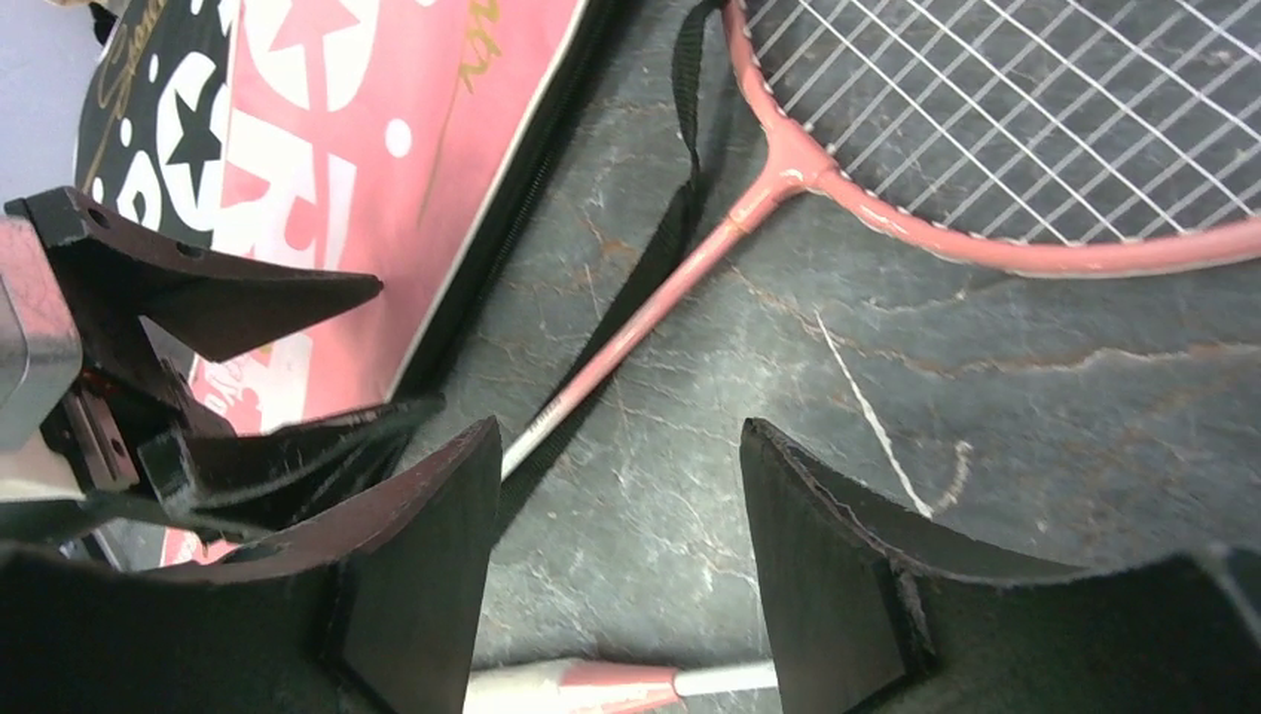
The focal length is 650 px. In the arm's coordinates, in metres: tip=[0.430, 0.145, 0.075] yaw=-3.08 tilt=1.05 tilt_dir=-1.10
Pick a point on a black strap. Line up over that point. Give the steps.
Black strap: pixel (675, 229)
Where the gripper would land: (741, 417)
Offset right in the picture ≈ -0.023 m
Offset up in the picture ≈ 0.063 m
Picture right, in the arm's axes = (cos(yaw), sin(yaw)) = (cos(-3.08), sin(-3.08)) = (-0.998, -0.062)
Picture up, in the arm's axes = (-sin(yaw), cos(yaw)) = (0.062, -0.998)
Move = offset right × picture right + offset up × picture up = -0.023 × (-0.998, -0.062) + 0.063 × (0.062, -0.998) = (0.027, -0.061) m
Goal = tip + move = (0.430, 0.145) + (0.027, -0.061) = (0.457, 0.084) m
Length of the move = √(0.027² + (-0.061)²) = 0.067 m
Lined up already (within 0.02 m)? 0.067 ≥ 0.02, so no
